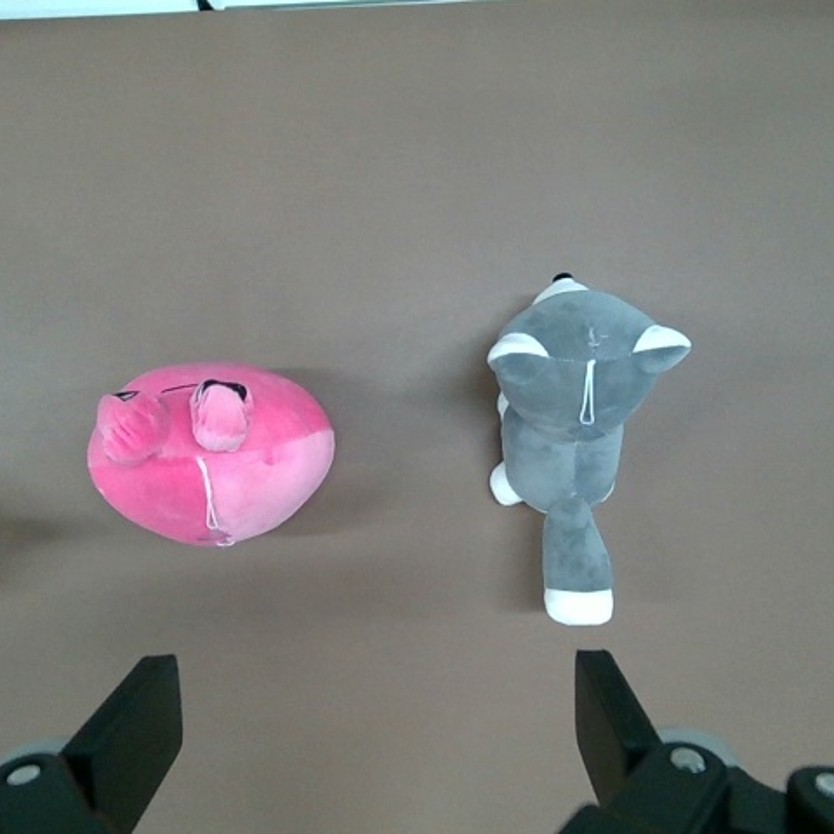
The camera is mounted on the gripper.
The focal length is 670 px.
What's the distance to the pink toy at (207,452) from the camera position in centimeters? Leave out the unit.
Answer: 46.6
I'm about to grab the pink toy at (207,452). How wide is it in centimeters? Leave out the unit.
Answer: 18.2
